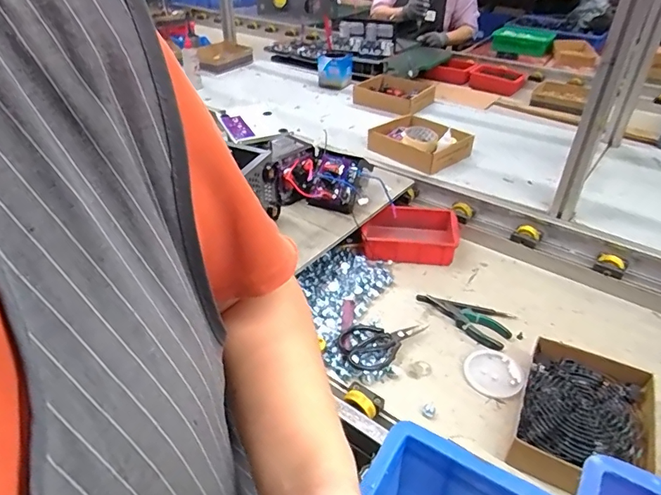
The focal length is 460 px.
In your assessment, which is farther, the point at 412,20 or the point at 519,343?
the point at 412,20

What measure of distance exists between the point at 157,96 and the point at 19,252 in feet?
0.28

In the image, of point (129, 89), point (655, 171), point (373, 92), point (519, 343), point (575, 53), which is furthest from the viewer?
point (575, 53)

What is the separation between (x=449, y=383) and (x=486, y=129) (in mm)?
882

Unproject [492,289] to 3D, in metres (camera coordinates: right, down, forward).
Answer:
(0.319, 0.082, 0.913)

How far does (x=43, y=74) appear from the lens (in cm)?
17.1

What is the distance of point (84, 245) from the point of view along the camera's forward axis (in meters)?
0.18

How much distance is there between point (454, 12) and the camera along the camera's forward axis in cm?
221.8

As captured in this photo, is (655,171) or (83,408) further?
(655,171)

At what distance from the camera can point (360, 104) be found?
1.49 metres

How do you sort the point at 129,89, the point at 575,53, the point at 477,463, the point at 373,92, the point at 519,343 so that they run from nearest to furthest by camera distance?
the point at 129,89 → the point at 477,463 → the point at 519,343 → the point at 373,92 → the point at 575,53

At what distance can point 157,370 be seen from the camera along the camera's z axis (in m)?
0.20

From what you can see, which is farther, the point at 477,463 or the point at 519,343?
the point at 519,343

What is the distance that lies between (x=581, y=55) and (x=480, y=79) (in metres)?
0.51

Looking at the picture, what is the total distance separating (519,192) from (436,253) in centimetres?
27.2

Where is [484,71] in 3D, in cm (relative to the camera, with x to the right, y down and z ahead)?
(62.6, -71.4, 188.2)

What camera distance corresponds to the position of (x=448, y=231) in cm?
102.7

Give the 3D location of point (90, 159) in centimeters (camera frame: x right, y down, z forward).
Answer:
(-9.5, -3.5, 18.4)

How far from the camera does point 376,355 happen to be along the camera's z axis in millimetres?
760

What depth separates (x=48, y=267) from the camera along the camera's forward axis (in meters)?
0.17

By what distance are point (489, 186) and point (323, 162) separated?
0.39m

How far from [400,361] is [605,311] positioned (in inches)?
15.87

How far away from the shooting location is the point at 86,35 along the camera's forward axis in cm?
17.9
